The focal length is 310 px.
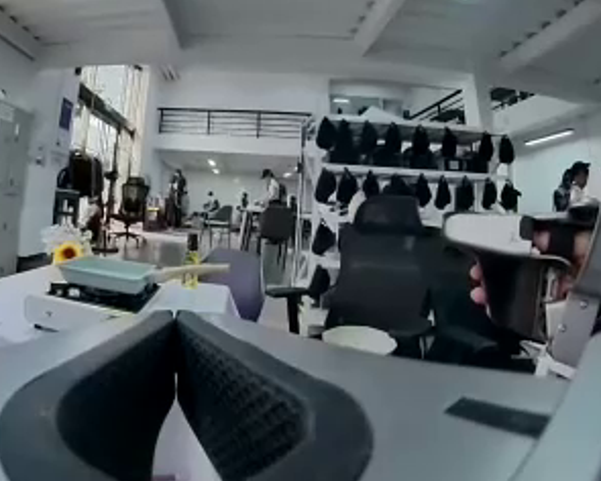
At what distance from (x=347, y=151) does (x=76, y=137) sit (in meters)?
3.891

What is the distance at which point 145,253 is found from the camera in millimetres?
3939

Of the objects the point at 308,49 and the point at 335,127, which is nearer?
the point at 335,127

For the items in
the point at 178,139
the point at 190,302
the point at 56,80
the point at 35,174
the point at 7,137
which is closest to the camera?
the point at 190,302

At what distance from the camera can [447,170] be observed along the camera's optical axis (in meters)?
2.960

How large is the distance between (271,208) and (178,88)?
9.290ft

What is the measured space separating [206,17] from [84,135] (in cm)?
288.2

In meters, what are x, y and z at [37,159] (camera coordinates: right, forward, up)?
(-2.661, 2.318, 0.729)

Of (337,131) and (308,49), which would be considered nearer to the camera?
(337,131)

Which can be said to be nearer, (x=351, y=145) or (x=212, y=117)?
(x=351, y=145)

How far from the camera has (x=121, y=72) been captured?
3954mm

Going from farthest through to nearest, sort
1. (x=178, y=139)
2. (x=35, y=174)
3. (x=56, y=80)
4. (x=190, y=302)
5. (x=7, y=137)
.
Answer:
(x=178, y=139), (x=56, y=80), (x=35, y=174), (x=7, y=137), (x=190, y=302)

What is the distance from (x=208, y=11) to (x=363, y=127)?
5.799 feet

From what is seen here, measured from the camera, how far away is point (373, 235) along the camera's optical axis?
1629 mm

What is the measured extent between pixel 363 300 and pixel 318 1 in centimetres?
241.0

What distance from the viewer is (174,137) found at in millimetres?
4674

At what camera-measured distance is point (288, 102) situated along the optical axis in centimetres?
503.5

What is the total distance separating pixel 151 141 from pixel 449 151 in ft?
14.088

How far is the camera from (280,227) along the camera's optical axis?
12.699 ft

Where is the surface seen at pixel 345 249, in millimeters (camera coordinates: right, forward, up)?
(226, 1683, -47)

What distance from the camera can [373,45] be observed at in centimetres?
306.6

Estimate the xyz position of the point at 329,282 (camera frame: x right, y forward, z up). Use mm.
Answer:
(228, 2645, -331)

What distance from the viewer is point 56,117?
9.788ft
